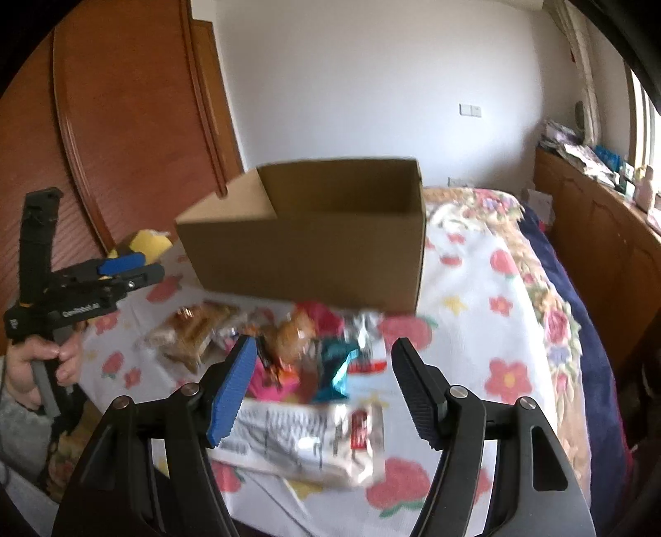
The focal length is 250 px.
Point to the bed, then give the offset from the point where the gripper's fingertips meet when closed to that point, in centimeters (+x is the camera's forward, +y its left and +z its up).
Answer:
(508, 314), offset (11.8, -22.3, -1.2)

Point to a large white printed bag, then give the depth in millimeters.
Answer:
(302,443), 164 millimeters

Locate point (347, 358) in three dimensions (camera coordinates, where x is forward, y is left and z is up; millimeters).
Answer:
(216, -21, -74)

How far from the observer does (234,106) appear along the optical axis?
1.792 meters

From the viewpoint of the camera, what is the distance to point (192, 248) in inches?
12.17

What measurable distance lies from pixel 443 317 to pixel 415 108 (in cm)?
182.5

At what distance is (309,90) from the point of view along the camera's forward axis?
1.591 metres

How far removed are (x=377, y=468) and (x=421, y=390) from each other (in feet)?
0.446

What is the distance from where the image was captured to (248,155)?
208.9 centimetres

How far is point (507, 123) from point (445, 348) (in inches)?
79.35

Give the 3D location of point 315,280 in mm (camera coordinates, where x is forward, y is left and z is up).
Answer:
(280, 9, -7)

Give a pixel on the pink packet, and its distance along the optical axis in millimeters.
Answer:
[267, 378], 217 millimeters

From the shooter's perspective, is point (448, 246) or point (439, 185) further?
point (439, 185)

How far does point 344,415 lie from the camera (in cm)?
19.5

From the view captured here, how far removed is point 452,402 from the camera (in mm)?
66

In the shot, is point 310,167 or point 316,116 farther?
point 316,116

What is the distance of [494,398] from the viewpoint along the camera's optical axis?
17.4 centimetres

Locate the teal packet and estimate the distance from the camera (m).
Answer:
[336, 367], 0.213 m

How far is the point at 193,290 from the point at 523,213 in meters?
1.289

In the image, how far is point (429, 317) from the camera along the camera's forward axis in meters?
0.269

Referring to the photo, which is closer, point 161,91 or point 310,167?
point 310,167
